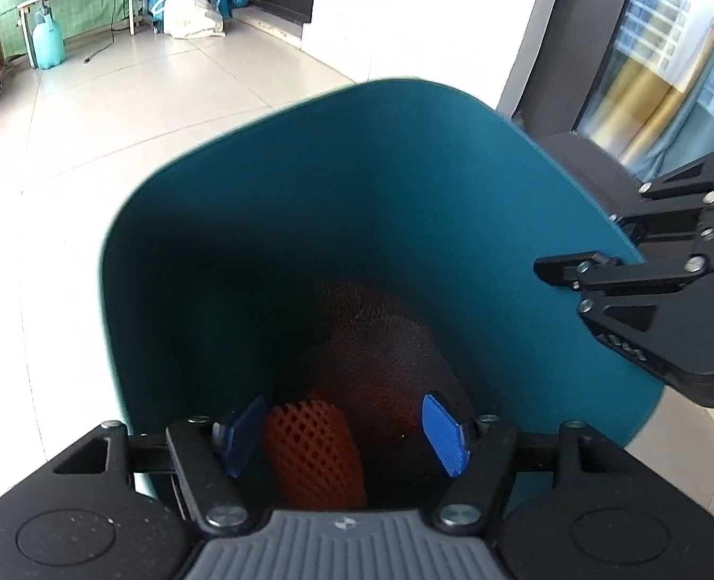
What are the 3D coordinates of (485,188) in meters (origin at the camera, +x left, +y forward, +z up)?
(-0.077, 0.223, 0.061)

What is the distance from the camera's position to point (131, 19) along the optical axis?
1.140m

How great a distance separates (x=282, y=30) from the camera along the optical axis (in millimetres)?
1148

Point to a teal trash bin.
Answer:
[296,204]

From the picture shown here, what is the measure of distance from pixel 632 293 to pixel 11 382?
59.2 cm

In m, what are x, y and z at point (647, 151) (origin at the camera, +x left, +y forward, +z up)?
(-0.532, 0.547, 0.257)

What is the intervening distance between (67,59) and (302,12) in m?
0.956

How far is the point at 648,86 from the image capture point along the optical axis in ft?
1.599

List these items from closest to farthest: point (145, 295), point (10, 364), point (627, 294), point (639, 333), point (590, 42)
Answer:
point (639, 333)
point (627, 294)
point (145, 295)
point (10, 364)
point (590, 42)

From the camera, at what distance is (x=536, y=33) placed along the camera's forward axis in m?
0.560

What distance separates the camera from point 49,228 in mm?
507

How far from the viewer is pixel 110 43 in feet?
3.709

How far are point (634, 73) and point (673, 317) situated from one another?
681mm

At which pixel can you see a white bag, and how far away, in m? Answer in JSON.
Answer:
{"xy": [192, 16], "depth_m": 1.071}

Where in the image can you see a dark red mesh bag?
[380, 344]

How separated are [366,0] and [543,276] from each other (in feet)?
3.099

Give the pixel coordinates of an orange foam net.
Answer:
[315, 455]

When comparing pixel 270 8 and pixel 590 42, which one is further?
pixel 270 8

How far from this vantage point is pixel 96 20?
117.5 cm

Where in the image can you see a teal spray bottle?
(48, 41)

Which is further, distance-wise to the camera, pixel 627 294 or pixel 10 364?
pixel 10 364

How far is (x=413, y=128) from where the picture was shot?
0.755ft
